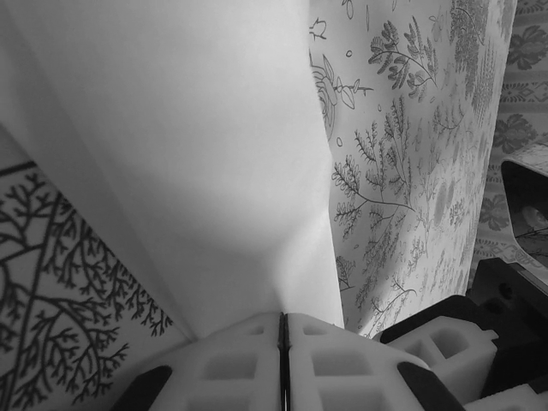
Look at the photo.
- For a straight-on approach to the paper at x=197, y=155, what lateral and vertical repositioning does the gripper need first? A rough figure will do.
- 2 cm to the left / 5 cm up
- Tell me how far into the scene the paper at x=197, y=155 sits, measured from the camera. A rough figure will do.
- Approximately 7 cm
